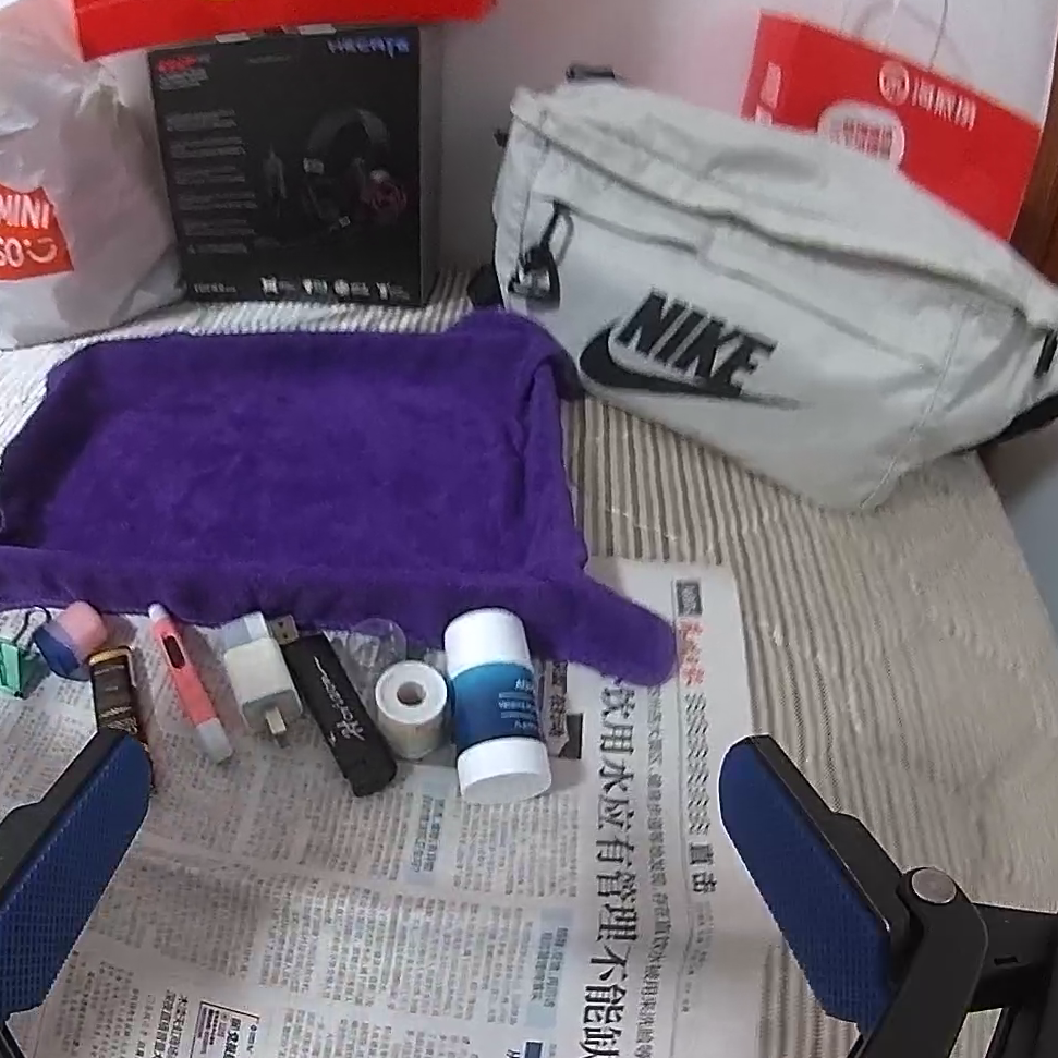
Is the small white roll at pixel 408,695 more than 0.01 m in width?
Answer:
yep
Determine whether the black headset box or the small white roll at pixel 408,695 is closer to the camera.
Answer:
It's the small white roll.
